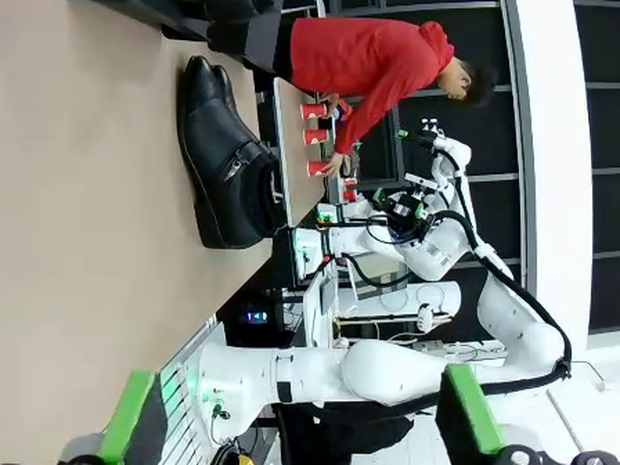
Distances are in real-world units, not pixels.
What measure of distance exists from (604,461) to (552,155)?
4.63 metres

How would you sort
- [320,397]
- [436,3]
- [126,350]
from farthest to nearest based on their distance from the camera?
[436,3] → [320,397] → [126,350]

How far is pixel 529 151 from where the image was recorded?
4230 mm

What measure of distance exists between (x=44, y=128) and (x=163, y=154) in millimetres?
232

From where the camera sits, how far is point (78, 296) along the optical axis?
39.5cm

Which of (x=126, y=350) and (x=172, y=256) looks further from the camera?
(x=172, y=256)

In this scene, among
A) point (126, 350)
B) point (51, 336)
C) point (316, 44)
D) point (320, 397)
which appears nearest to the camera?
point (51, 336)

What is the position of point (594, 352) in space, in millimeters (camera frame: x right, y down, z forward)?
(2819, 1173, 4324)

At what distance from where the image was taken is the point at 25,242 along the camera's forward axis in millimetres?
332

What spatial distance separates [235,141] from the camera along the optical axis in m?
0.66

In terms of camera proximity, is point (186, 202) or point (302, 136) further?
point (302, 136)

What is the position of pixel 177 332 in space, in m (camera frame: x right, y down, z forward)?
(-0.161, 0.122, 0.588)

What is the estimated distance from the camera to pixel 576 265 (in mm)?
4260

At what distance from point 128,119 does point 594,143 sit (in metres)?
4.62

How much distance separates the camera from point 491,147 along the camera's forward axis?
4473 millimetres

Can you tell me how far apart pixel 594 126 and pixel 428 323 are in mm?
2580

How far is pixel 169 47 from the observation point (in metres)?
0.62

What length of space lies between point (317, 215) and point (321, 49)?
33.96 inches

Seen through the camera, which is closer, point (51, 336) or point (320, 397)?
point (51, 336)

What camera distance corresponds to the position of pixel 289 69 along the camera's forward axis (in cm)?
218.3

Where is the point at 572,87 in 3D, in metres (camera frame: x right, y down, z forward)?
(2.371, -1.313, 3.990)

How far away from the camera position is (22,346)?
316mm

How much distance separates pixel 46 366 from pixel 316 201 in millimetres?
2329
